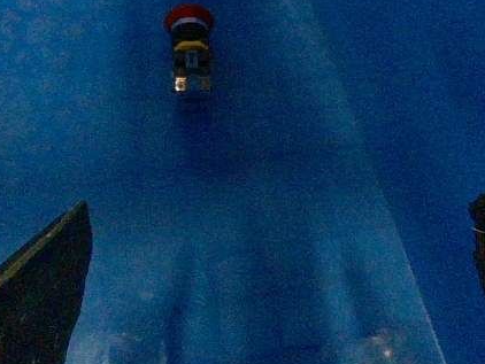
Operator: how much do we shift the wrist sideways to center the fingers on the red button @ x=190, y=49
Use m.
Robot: 0.041 metres to the left
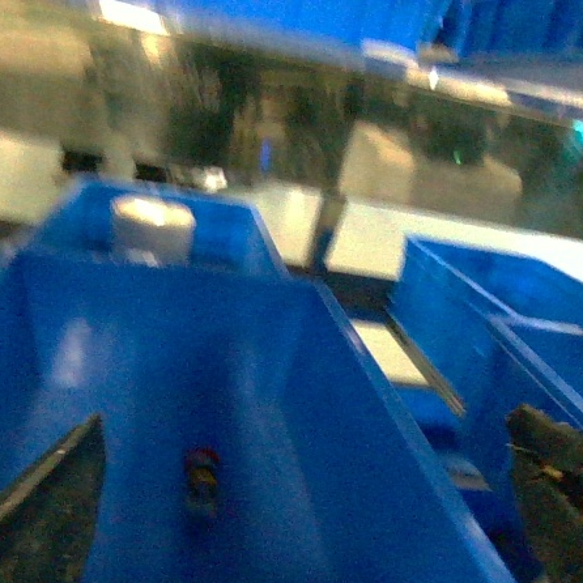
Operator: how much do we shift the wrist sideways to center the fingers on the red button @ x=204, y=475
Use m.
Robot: 0.055 metres to the left
